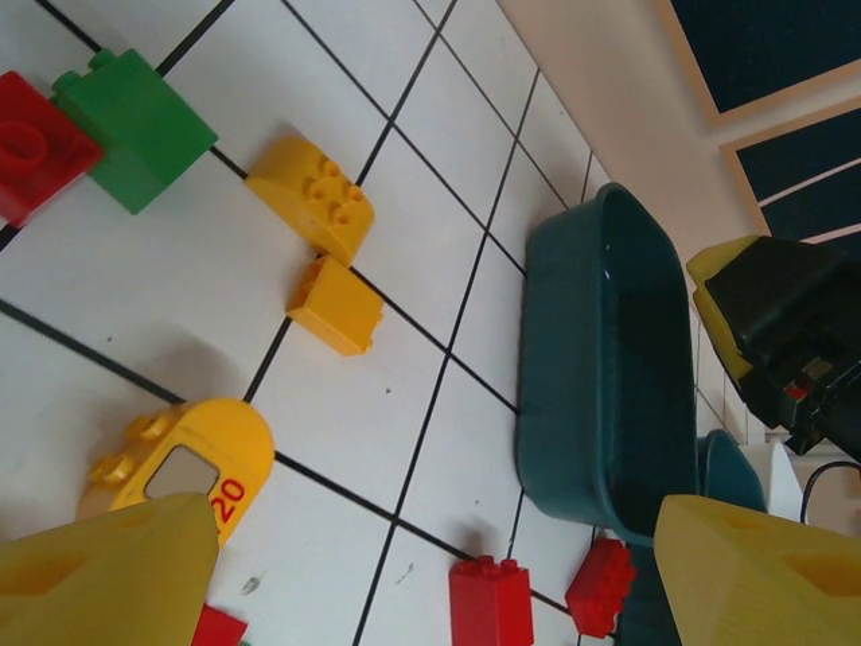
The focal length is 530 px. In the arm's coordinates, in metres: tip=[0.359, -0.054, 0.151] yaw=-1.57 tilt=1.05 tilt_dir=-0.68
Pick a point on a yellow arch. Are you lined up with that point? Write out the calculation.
Yellow arch: at (190, 451)
Where the gripper would land if lowered vertically: (136, 497)
Error right in the image ~ 0.003 m
Error up in the image ~ 0.015 m
Image right, in the arm's axes = (cos(yaw), sin(yaw)) = (cos(-1.57), sin(-1.57)) = (0.001, -1.000)
Image up, in the arm's axes = (-sin(yaw), cos(yaw)) = (1.000, 0.001)
Move = error right * image right + error up * image up = 0.003 * (0.001, -1.000) + 0.015 * (1.000, 0.001) = (0.015, -0.003) m
Target = tip + move = (0.359, -0.054) + (0.015, -0.003) = (0.374, -0.057) m
Distance to move = sqrt(0.015**2 + (-0.003)**2) = 0.015 m
Lined up (within 0.02 m)? 0.015 < 0.02, so yes
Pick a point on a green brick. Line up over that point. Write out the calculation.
Green brick: at (136, 128)
Where the gripper would land if lowered vertically: (136, 497)
Error right in the image ~ -0.029 m
Error up in the image ~ 0.119 m
Image right, in the arm's axes = (cos(yaw), sin(yaw)) = (cos(-1.57), sin(-1.57)) = (0.001, -1.000)
Image up, in the arm's axes = (-sin(yaw), cos(yaw)) = (1.000, 0.001)
Move = error right * image right + error up * image up = -0.029 * (0.001, -1.000) + 0.119 * (1.000, 0.001) = (0.119, 0.029) m
Target = tip + move = (0.359, -0.054) + (0.119, 0.029) = (0.478, -0.025) m
Distance to move = sqrt(0.119**2 + 0.029**2) = 0.122 m
Lined up before the move (within 0.02 m)? 0.122 >= 0.02, so no
